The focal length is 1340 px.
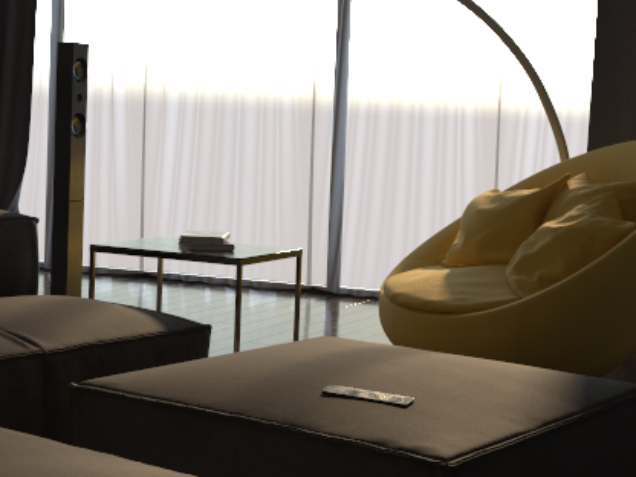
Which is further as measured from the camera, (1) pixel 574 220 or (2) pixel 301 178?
(2) pixel 301 178

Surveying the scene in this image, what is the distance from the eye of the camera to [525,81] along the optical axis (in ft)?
24.1

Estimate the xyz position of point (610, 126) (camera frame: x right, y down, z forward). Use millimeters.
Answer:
(1501, -577, 6853)

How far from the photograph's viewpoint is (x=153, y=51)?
26.6 feet

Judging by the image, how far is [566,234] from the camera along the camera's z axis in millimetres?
4874

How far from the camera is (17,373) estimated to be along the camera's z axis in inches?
139

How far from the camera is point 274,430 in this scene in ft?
9.40

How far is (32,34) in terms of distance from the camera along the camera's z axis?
826cm

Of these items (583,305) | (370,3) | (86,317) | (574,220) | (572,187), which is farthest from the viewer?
(370,3)

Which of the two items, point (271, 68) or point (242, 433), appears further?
point (271, 68)

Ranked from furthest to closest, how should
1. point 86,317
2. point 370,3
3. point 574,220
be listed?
point 370,3 → point 574,220 → point 86,317

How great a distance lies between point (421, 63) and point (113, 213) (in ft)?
7.04

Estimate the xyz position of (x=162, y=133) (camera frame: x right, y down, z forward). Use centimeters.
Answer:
(-93, -63, 808)

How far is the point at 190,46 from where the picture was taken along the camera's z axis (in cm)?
802

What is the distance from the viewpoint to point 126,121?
8.24m

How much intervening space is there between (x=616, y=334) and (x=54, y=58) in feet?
15.5

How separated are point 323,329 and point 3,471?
4.36 m

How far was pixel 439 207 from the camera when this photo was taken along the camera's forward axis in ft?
24.8

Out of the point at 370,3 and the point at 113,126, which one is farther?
the point at 113,126

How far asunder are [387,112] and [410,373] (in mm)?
4581

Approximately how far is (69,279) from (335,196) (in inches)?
117

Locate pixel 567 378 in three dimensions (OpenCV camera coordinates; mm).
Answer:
(628, 351, 3381)

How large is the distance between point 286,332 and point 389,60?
194cm
